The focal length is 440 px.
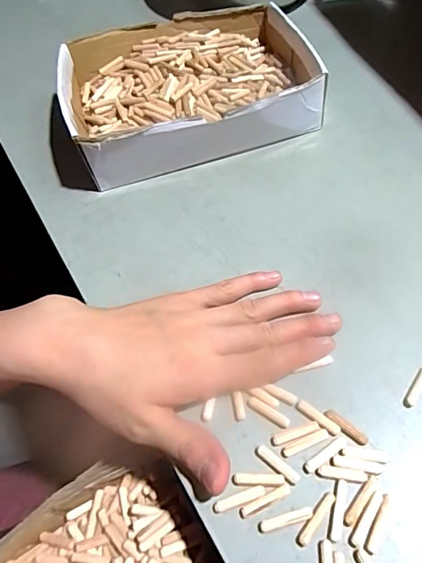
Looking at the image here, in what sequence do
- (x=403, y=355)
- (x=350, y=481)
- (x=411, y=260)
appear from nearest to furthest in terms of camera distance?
(x=350, y=481) < (x=403, y=355) < (x=411, y=260)

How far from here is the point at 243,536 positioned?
277mm

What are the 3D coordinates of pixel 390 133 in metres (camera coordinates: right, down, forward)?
(0.188, -0.155, 0.418)

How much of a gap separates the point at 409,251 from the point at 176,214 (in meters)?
0.206

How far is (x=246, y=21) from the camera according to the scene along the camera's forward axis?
18.53 inches

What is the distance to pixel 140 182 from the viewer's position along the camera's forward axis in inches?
16.71

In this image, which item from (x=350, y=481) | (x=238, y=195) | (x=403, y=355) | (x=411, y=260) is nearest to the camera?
(x=350, y=481)

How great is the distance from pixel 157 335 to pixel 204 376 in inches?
1.55

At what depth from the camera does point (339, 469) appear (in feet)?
0.920

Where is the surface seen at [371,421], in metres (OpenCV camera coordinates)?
(0.105, 0.088, 0.294)

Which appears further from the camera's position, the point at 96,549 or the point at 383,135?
the point at 383,135

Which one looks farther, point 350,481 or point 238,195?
point 238,195

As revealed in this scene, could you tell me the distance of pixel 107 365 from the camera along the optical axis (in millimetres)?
292

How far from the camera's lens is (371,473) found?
0.277m

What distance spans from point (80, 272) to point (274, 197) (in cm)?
17.8

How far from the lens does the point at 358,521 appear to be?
26.7 cm

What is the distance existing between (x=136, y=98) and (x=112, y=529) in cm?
36.9

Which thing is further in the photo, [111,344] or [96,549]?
[96,549]

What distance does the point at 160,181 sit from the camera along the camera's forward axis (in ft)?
1.389

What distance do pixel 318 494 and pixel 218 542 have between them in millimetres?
62

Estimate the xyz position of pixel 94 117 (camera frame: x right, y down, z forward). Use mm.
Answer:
(-121, -175, 455)

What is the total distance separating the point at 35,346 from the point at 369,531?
0.729 feet

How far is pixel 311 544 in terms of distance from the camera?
0.878ft
